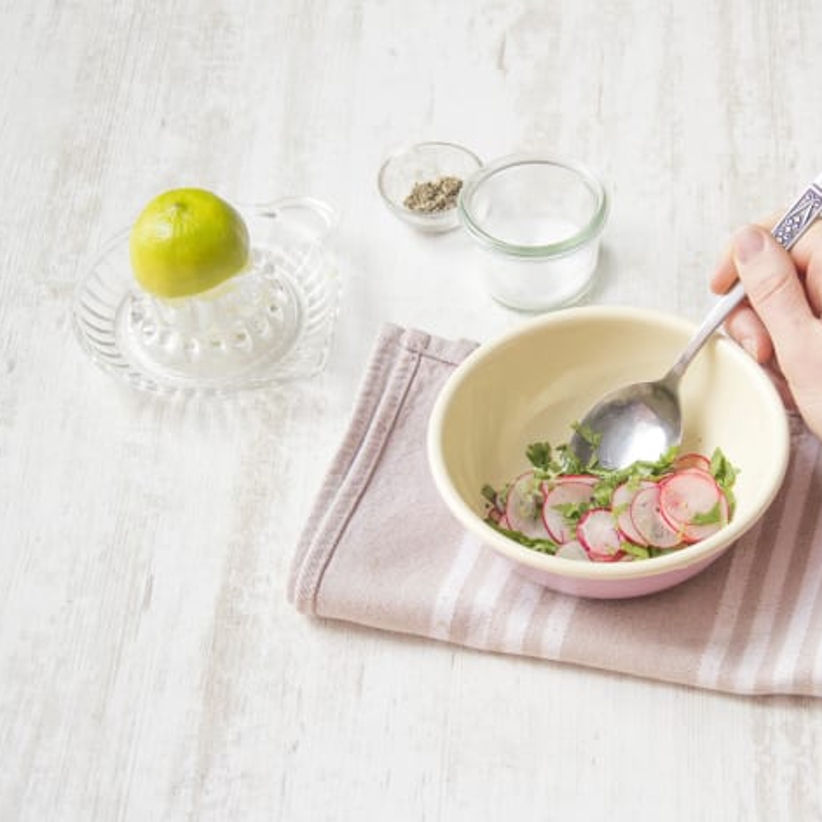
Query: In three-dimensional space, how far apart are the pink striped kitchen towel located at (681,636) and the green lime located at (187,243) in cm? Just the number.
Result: 28.2
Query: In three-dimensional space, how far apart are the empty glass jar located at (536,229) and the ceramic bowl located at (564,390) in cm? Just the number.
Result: 10.7
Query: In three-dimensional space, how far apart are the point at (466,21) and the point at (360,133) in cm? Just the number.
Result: 9.8
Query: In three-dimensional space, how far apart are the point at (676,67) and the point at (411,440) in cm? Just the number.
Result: 28.1
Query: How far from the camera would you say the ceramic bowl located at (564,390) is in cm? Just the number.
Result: 89.2
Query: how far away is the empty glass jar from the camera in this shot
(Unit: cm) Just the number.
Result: 96.2
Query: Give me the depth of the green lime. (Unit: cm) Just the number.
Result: 88.6
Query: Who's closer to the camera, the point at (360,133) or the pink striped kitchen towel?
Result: pink striped kitchen towel
